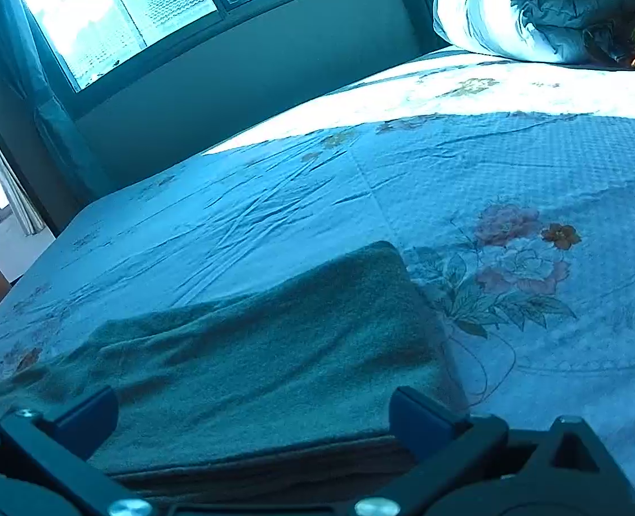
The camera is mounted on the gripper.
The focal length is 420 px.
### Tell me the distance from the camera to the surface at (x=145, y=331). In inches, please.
14.6 in.

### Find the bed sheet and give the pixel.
(x=548, y=179)

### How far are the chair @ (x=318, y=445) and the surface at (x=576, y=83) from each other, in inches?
Not visible.

